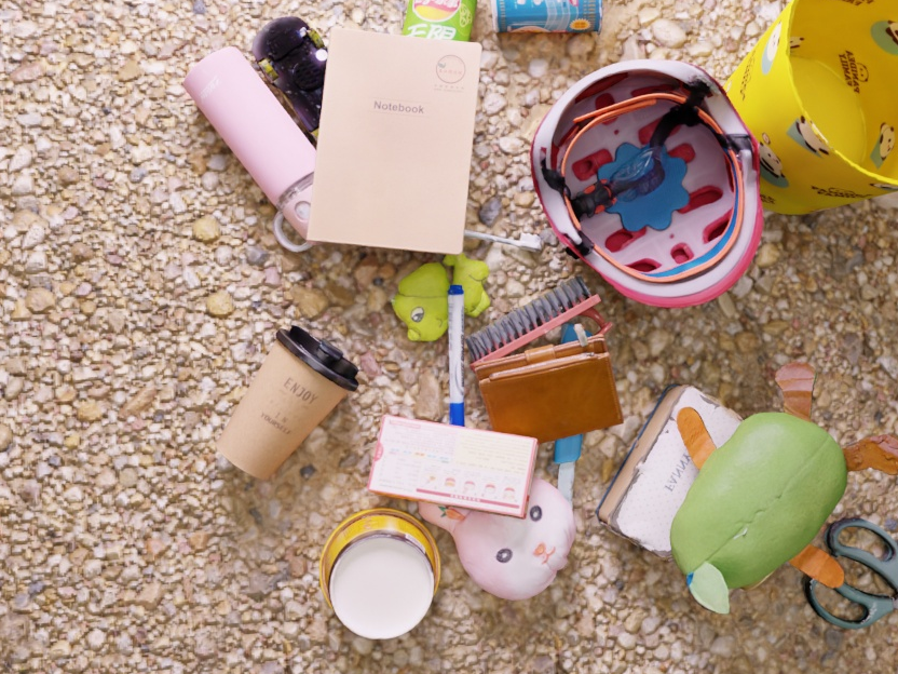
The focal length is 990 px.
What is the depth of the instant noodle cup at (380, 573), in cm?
92.8
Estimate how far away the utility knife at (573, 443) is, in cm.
101.6
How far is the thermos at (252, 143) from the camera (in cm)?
96.8
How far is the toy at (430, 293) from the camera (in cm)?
99.8
